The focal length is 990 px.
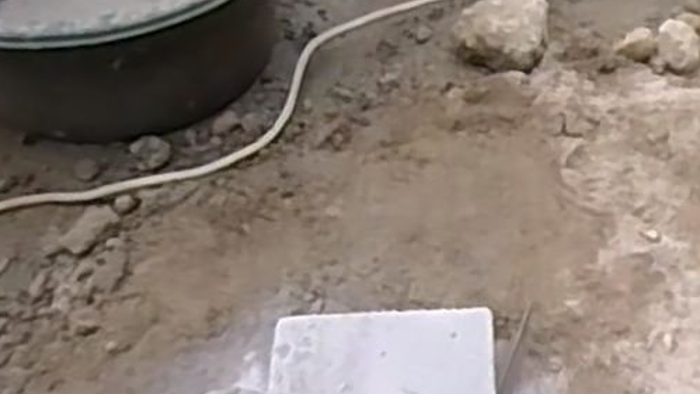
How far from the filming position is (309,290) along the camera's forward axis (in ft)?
3.513

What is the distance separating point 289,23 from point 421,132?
13.18 inches

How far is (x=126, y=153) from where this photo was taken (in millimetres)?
1325

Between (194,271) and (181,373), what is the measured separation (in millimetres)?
153

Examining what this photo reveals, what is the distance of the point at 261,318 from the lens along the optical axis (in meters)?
1.050

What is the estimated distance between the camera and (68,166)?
133.2 centimetres

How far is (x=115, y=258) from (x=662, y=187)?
633mm

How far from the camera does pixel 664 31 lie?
135.0cm

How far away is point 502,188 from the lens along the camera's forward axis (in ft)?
3.806

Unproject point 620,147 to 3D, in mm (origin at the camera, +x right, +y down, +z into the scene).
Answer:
(330, -60, 1171)

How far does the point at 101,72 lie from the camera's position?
123.5cm

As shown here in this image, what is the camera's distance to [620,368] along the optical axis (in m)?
0.951

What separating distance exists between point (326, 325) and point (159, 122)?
52.3 centimetres

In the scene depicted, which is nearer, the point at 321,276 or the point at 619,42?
the point at 321,276

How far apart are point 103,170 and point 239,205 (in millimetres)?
214

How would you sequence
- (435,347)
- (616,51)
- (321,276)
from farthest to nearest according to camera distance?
(616,51) > (321,276) > (435,347)

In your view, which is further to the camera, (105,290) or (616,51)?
(616,51)

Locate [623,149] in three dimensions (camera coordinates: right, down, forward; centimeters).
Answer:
(33.2, -5.8, 116.8)

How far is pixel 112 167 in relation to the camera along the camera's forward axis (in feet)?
4.325

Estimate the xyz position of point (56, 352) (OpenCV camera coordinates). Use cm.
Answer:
(-30.1, 16.3, 112.6)

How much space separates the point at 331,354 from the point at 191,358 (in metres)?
0.203

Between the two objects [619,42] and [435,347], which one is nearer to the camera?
[435,347]

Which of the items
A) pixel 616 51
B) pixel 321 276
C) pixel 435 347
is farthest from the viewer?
pixel 616 51
